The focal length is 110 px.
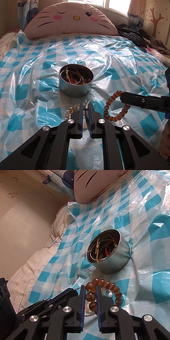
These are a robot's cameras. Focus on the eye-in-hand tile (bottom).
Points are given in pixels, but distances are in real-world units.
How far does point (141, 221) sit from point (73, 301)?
0.229 m

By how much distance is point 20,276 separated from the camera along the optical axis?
1.797ft

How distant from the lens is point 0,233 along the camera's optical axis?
727mm

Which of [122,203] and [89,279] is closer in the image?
[89,279]

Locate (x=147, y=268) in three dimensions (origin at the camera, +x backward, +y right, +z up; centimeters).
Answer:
(-15.1, 9.9, -2.1)

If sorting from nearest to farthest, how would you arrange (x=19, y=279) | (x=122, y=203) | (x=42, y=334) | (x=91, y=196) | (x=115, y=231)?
(x=42, y=334) → (x=115, y=231) → (x=122, y=203) → (x=19, y=279) → (x=91, y=196)

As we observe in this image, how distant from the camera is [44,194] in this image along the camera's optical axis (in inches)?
44.93

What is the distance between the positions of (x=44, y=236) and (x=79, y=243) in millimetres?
630

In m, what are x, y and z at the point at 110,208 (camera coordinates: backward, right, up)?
(-0.482, 0.120, 0.232)

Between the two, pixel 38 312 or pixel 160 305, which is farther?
pixel 38 312

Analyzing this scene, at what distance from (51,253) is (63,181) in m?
0.733

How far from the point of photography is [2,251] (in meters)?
0.709

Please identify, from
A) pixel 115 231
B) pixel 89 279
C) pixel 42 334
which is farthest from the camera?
pixel 89 279

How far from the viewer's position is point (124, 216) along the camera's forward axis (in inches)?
11.77

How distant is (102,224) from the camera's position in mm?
409

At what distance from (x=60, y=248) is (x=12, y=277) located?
35.5 centimetres

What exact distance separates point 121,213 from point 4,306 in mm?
386

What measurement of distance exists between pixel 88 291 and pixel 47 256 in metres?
0.527

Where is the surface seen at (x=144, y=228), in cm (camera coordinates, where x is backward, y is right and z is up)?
(-20.2, 12.6, 6.0)

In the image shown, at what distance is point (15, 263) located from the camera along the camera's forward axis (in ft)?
2.481

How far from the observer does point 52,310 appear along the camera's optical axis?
137 millimetres

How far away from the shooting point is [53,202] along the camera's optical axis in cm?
118.0

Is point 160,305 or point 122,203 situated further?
point 122,203
